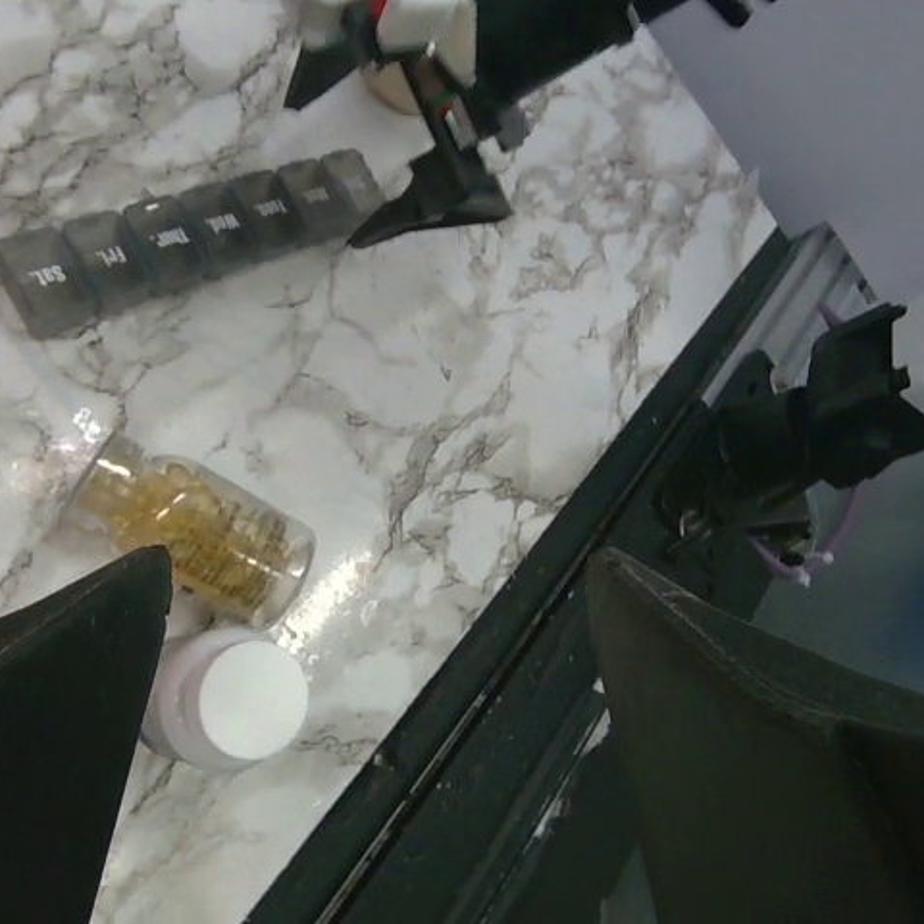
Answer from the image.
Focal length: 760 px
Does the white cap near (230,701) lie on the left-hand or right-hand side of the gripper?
left

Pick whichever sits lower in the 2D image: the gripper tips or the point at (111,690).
the point at (111,690)

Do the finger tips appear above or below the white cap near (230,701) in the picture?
above

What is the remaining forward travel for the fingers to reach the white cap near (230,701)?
18 mm

